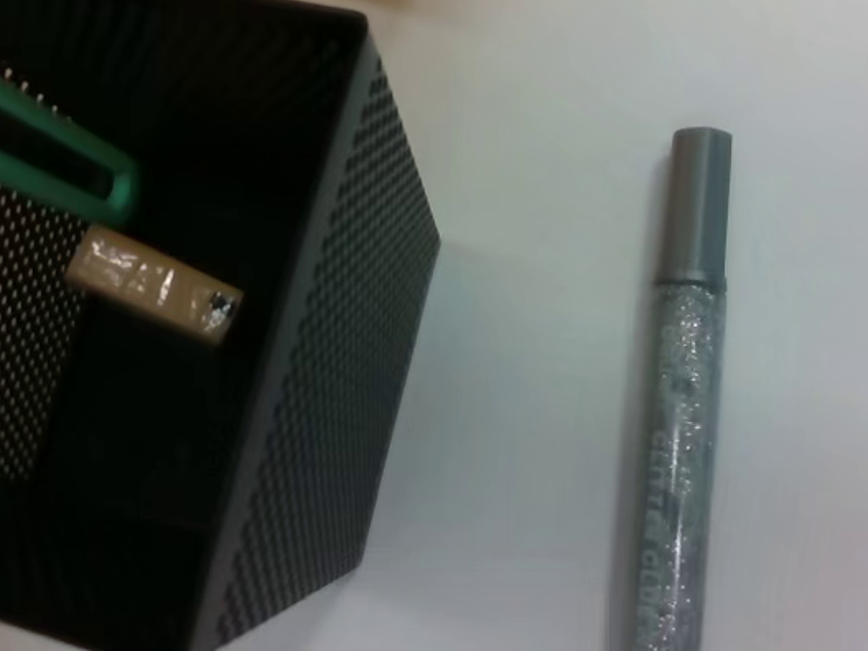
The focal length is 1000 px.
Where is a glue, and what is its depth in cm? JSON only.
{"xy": [689, 406], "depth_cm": 19.3}
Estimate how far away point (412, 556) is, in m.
0.20
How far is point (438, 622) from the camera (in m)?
0.20
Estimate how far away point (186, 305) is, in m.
0.19
